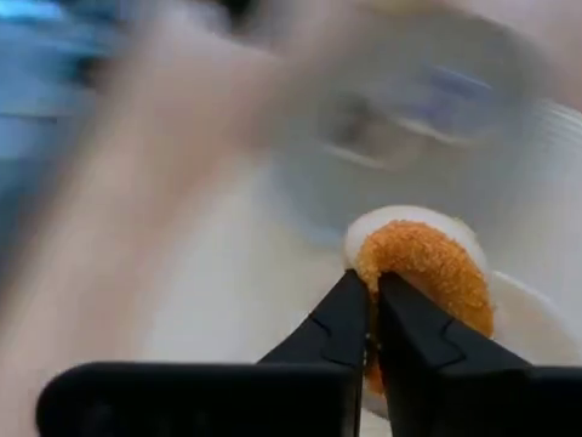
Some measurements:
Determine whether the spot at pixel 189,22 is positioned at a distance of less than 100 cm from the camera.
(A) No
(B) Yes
(B)
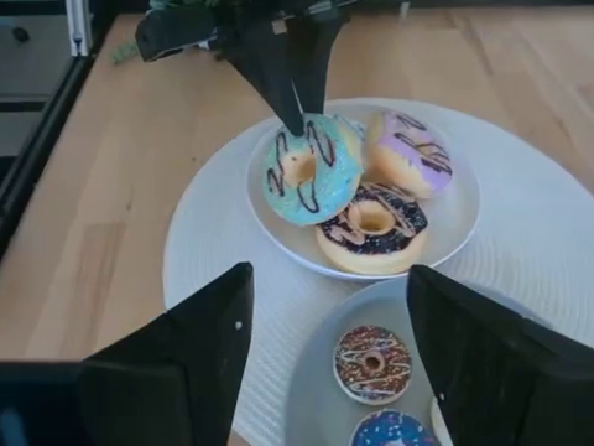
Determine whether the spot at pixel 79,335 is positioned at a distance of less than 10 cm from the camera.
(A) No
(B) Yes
(A)
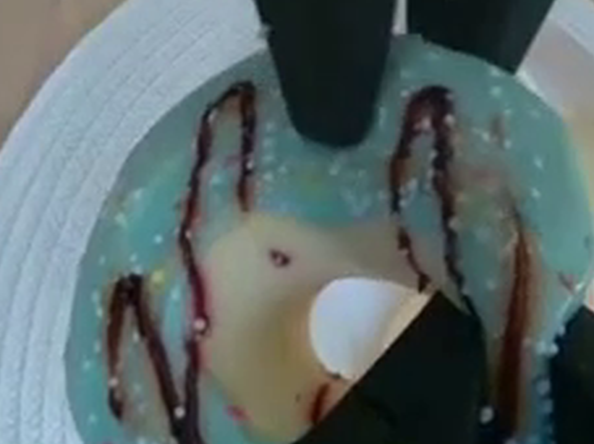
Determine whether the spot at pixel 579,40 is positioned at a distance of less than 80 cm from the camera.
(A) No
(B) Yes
(B)
